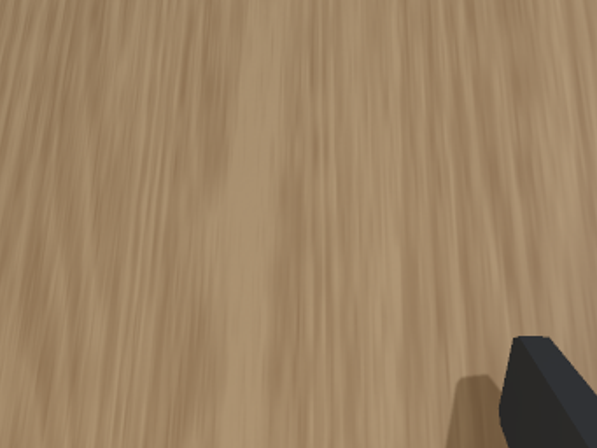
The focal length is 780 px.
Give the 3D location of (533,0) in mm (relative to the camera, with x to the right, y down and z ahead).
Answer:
(43, -41, 146)

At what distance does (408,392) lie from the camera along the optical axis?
12.7cm

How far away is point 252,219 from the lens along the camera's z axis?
0.14 metres

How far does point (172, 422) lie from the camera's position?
135mm

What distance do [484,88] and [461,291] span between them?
0.04 meters

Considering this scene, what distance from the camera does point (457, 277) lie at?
13.2 centimetres

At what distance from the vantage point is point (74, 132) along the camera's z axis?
0.16m

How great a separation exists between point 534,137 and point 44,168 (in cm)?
9.7

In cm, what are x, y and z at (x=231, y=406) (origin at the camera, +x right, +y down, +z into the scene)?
(-1.1, 3.1, 13.4)

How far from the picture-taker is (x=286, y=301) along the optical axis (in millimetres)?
138

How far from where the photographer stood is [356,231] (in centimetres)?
13.9

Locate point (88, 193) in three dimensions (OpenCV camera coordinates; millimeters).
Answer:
(-43, -6, 157)

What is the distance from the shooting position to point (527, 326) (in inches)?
4.98

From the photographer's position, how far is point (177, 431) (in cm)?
13.5
